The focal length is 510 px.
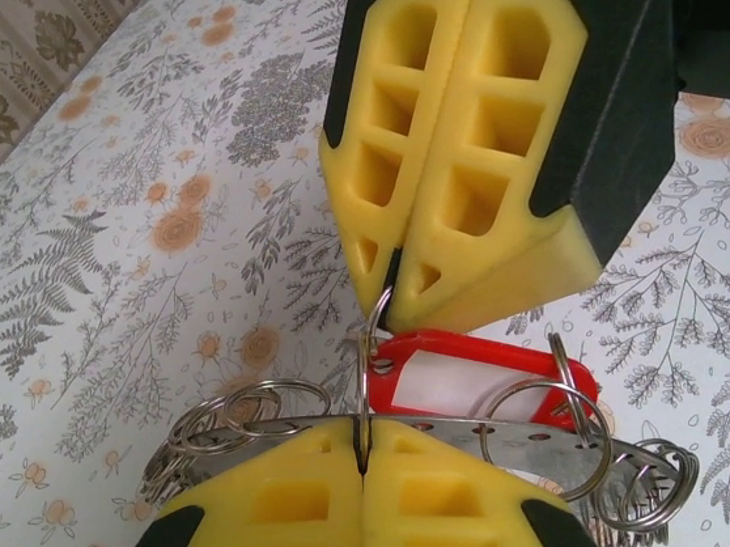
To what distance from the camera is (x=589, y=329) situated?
29.5cm

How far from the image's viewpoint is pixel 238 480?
70 millimetres

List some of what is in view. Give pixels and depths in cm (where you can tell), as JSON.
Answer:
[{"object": "keys", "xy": [453, 436]}, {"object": "desk", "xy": [127, 220], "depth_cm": 43.5}, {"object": "keyring", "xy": [364, 384]}]

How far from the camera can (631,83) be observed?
0.068m

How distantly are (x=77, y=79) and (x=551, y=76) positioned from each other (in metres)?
0.671

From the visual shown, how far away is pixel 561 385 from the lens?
0.100 m

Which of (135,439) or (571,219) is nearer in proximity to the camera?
(571,219)

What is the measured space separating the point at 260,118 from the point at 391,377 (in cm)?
41.8

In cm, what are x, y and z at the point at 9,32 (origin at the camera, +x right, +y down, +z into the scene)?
(-40.4, -27.5, 55.7)

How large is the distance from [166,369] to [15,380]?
128mm

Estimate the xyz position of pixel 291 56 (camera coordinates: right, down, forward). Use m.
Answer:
(-0.076, -0.221, 0.511)

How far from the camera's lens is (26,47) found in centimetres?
57.8

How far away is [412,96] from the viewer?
8.8 centimetres

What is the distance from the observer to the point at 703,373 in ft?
0.883

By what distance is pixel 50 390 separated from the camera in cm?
35.8

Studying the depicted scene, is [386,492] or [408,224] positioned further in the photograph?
[408,224]

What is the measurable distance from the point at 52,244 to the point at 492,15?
18.57 inches

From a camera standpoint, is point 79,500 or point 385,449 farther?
point 79,500
